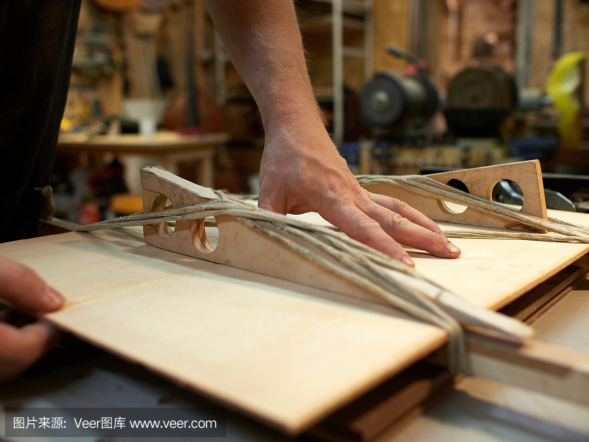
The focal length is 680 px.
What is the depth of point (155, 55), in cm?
301.1
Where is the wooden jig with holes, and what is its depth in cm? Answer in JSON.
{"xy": [477, 188], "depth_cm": 74.0}
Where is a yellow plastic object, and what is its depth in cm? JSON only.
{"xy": [567, 96], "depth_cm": 208.0}
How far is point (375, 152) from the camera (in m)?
2.102
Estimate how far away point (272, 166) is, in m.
0.699
